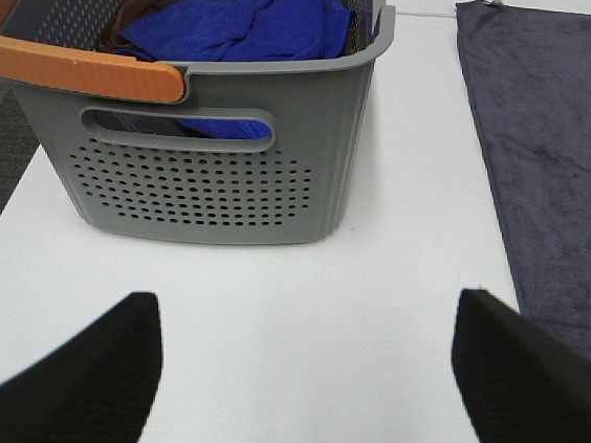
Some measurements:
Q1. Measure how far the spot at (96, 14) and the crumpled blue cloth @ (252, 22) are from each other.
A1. 15.0 cm

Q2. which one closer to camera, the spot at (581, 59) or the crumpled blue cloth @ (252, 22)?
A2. The crumpled blue cloth @ (252, 22)

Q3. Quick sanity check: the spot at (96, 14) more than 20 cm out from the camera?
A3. Yes

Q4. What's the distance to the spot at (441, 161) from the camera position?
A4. 50.8 cm

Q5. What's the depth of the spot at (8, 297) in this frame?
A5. 40.7 cm

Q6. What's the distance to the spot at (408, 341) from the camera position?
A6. 39.0 cm

